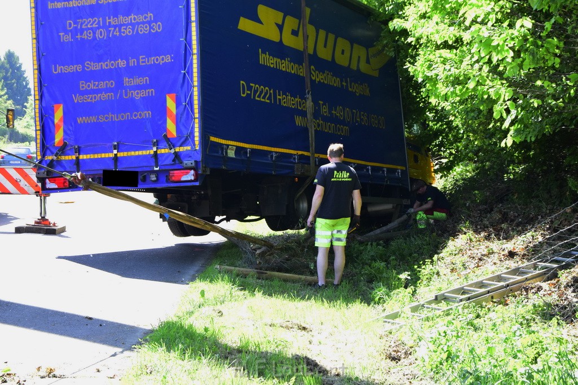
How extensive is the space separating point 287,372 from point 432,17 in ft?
18.2

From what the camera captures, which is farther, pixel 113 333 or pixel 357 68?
pixel 357 68

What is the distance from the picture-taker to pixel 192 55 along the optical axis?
7953 millimetres

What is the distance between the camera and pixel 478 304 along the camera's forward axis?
19.0ft

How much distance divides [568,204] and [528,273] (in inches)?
88.1

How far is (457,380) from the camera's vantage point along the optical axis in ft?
12.6

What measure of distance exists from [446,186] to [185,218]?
8416mm

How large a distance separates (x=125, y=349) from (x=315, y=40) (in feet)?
22.4

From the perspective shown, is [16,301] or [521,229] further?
[521,229]

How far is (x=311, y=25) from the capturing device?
10070 mm

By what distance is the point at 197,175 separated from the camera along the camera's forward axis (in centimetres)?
808

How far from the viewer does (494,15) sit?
5863 mm

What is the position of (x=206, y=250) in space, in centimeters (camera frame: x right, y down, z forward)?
(-141, 100, 1049)

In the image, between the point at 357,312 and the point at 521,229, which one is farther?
the point at 521,229

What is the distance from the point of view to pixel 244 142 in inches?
343

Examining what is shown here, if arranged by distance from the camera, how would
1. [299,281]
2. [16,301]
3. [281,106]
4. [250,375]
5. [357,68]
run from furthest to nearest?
[357,68], [281,106], [299,281], [16,301], [250,375]

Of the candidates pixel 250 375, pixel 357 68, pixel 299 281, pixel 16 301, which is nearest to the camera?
pixel 250 375

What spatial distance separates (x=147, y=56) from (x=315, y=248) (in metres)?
3.57

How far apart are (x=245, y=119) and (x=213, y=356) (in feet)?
16.0

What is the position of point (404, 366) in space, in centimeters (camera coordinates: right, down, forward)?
(83, 125, 437)

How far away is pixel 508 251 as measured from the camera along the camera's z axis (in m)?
7.63

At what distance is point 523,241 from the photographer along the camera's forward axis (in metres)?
7.77

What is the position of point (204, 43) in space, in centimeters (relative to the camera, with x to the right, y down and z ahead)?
(-111, -197, 803)
